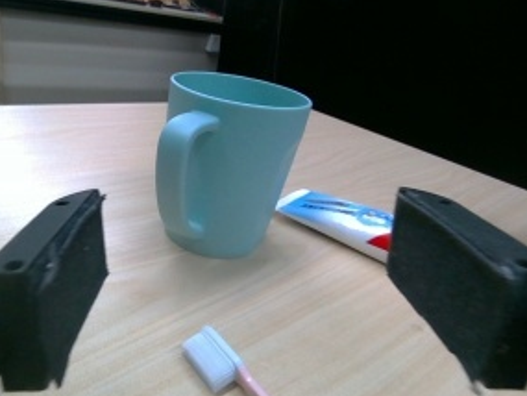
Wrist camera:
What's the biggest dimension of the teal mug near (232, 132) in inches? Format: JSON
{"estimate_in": 4.9}
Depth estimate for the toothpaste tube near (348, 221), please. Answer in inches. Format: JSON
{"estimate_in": 11.3}
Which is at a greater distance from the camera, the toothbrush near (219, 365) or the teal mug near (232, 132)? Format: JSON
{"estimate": "teal mug"}
